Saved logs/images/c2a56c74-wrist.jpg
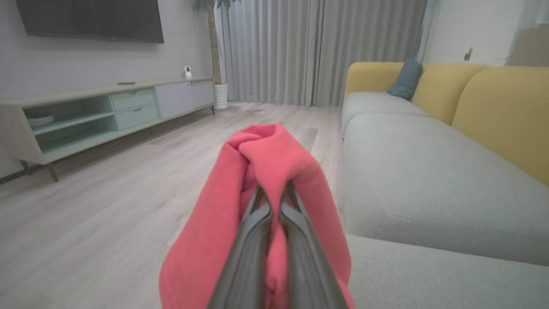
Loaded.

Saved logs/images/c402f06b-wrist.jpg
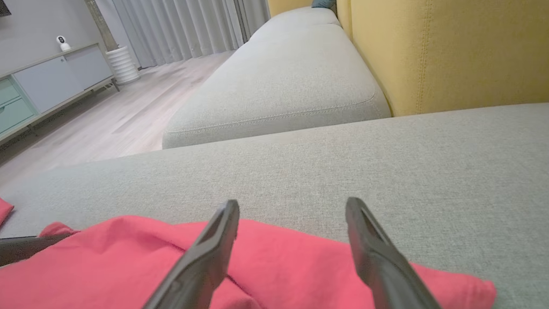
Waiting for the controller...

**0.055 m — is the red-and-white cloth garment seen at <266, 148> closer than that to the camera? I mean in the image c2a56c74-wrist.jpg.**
no

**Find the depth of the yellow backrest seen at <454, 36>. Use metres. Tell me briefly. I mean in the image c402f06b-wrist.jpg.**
0.42 m, roughly.

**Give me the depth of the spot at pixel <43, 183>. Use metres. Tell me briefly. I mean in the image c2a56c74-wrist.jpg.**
Approximately 1.29 m.

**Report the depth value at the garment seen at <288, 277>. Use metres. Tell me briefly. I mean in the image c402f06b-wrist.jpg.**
Approximately 0.16 m.

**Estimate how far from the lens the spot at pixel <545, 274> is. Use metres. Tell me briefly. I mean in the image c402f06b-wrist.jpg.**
It's 0.15 m away.

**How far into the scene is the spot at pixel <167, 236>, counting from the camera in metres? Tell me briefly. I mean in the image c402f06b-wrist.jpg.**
0.21 m or so.

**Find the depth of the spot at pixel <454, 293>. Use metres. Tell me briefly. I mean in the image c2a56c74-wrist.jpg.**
Looks like 0.28 m.

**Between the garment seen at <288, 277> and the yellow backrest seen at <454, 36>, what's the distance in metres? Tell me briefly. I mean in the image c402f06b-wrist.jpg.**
About 0.47 m, straight-line.

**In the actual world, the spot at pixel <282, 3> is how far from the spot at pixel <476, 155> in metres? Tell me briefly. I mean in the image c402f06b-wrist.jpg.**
That's roughly 2.70 m.

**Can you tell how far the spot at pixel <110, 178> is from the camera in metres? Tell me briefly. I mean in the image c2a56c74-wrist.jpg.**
Roughly 1.35 m.

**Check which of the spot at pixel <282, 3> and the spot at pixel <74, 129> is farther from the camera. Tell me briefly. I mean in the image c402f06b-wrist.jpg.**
The spot at pixel <282, 3> is deeper.

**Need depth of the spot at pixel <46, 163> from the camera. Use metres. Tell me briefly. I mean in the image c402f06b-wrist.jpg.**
The camera is 1.66 m from the spot at pixel <46, 163>.

